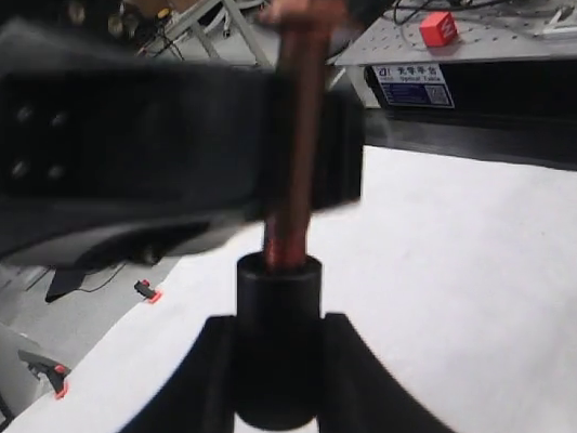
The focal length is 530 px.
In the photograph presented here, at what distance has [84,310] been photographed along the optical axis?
233.0 centimetres

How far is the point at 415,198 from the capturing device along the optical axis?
59.4 centimetres

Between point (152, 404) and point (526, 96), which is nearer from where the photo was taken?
point (152, 404)

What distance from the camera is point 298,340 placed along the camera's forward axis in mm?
106

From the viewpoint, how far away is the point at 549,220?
48.2cm

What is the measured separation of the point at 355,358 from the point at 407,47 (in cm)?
71.0

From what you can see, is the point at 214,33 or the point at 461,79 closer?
the point at 461,79

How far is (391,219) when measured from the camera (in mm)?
587

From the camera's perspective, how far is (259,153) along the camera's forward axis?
9.8 cm

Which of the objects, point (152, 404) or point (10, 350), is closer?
point (152, 404)

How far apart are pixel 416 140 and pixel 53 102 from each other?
24.11 inches

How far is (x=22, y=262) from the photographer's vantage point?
0.126 m

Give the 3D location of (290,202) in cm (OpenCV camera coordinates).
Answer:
(0.0, -0.3, 10.4)

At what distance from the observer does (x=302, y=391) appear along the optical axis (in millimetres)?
107

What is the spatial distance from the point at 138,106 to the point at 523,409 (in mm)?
367

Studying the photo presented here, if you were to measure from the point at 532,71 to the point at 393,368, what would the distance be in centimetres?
36.3

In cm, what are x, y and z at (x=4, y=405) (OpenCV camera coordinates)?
(-46.7, 31.1, 88.2)
